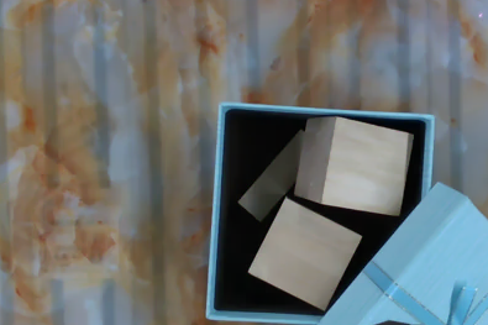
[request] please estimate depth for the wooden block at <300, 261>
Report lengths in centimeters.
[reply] Roughly 38.7 cm.
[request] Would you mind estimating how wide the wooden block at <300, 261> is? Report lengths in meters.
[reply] Roughly 0.058 m.
